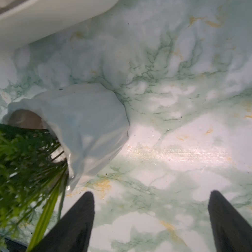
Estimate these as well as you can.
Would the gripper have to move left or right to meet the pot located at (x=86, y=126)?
left
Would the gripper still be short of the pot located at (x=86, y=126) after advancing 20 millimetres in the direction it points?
yes
